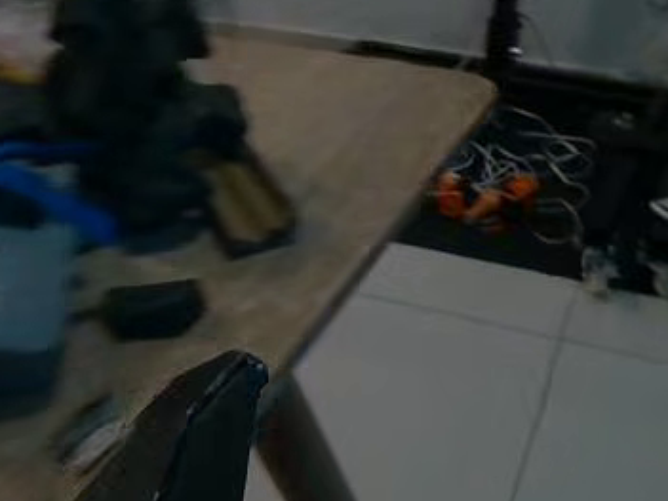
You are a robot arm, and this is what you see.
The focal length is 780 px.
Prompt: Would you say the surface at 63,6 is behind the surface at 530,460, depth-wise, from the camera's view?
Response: no

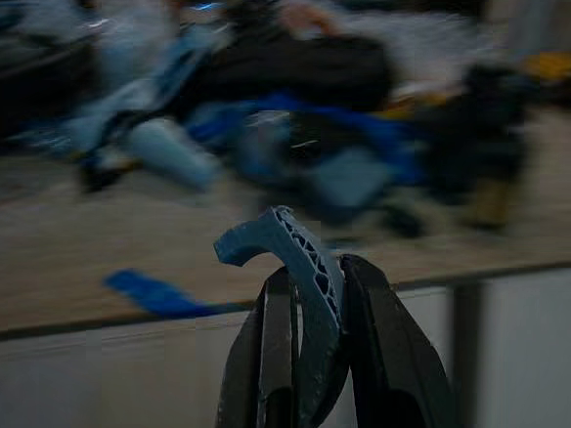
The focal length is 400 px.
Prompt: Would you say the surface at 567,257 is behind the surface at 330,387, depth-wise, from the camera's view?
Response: yes

